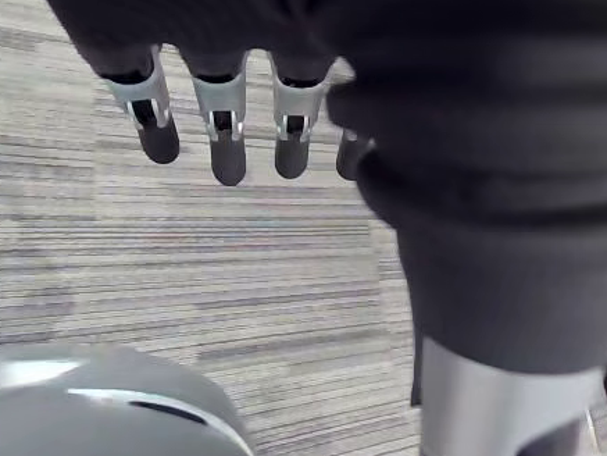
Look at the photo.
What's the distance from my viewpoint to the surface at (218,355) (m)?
0.543 meters
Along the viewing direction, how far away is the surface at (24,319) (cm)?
44.7 centimeters
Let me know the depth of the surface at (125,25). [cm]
8.2 centimeters
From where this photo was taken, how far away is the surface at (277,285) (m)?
0.604 meters
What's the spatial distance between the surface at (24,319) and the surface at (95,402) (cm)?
35.8 centimeters
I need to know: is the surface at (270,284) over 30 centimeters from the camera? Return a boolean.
true
